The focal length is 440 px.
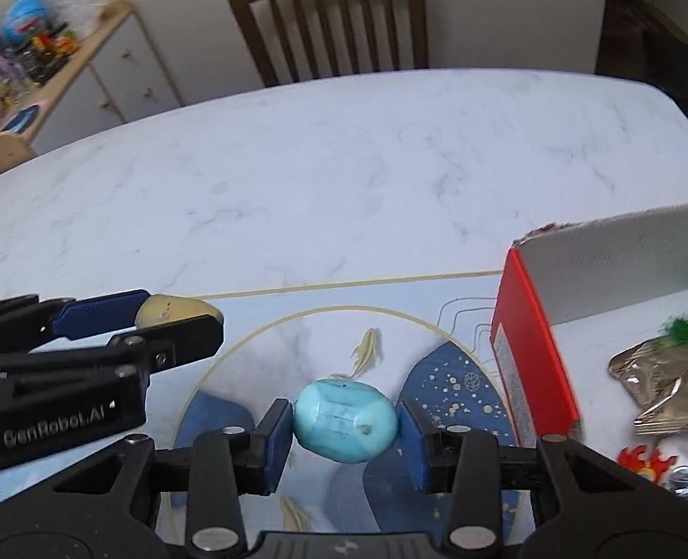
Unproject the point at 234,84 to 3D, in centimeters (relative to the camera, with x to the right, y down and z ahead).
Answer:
(-32.1, -57.7, 118.0)

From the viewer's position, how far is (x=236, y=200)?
40.9 centimetres

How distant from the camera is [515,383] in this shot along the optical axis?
22.6cm

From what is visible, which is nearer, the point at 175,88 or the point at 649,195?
the point at 649,195

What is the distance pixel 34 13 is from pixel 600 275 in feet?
4.170

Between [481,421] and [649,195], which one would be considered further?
[649,195]

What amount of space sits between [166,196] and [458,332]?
32.8cm

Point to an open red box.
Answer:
[531,359]

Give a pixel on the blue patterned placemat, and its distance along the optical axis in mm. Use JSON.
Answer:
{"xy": [467, 382], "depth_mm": 271}

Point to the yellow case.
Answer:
(179,309)

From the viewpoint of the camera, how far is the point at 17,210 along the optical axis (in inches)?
20.14

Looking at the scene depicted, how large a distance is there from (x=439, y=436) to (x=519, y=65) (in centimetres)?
132.2

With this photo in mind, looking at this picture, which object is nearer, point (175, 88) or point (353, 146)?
point (353, 146)

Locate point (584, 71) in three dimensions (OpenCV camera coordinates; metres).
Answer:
(0.742, -0.660, 1.109)

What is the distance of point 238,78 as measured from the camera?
1.164m

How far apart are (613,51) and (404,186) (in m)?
2.185

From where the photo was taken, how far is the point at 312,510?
0.799ft

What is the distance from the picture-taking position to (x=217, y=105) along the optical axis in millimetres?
515

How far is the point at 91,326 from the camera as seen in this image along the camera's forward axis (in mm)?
173

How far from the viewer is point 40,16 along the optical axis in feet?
2.497
